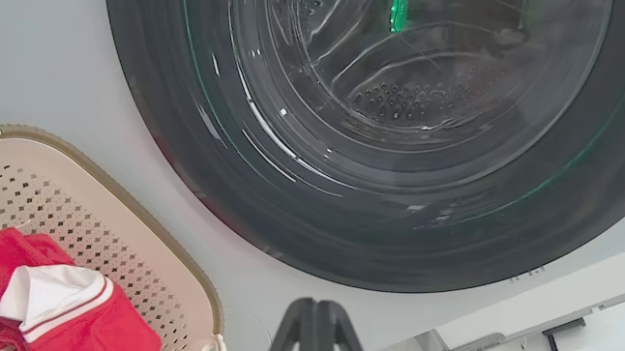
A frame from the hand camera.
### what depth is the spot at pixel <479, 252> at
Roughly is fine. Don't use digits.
forty-two centimetres

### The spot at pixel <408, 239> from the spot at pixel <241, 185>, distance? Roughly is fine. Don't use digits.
sixteen centimetres

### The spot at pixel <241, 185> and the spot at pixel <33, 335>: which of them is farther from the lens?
the spot at pixel <241, 185>

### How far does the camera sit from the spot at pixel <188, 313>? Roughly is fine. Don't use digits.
forty-nine centimetres

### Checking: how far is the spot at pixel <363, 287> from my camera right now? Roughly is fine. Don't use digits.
forty-five centimetres

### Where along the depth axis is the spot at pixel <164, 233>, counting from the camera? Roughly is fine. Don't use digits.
forty-nine centimetres

